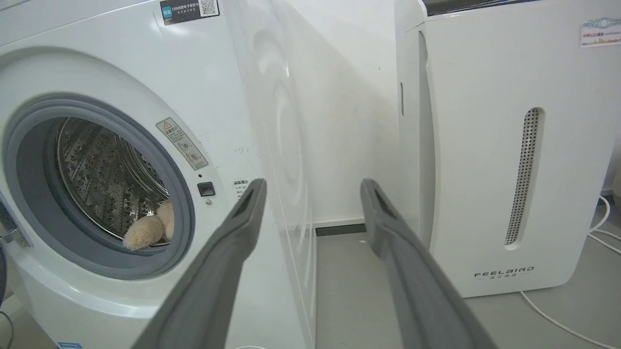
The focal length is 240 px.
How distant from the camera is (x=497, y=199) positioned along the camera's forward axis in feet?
1.585

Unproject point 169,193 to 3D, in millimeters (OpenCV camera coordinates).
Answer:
(-214, 31, 360)

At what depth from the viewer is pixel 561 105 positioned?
41.1cm

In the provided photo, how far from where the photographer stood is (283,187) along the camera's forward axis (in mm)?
432

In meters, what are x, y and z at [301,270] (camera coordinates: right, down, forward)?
(-0.018, 0.209, 0.509)

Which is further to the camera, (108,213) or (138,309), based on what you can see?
(108,213)

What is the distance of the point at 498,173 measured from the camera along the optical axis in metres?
0.461

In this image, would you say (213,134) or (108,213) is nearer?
(213,134)

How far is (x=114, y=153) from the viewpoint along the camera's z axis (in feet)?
2.328

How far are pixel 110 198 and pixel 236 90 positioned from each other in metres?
0.652

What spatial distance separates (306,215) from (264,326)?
32.7 cm

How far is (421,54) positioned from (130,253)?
70.6cm

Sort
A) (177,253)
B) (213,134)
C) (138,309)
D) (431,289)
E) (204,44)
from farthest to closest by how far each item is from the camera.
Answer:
(138,309)
(177,253)
(213,134)
(204,44)
(431,289)

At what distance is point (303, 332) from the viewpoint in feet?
1.487

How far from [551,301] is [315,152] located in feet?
2.528

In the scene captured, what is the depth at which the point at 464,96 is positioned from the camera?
419 mm

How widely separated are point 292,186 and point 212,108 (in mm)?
287

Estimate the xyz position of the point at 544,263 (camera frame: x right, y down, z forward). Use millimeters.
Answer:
(565, 219, 549)

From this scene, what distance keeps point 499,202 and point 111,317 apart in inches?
32.61

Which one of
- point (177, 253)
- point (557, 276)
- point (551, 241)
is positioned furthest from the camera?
point (557, 276)

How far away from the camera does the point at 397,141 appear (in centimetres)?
82.1

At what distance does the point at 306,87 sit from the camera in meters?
0.779

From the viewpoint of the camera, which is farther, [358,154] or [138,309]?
[358,154]
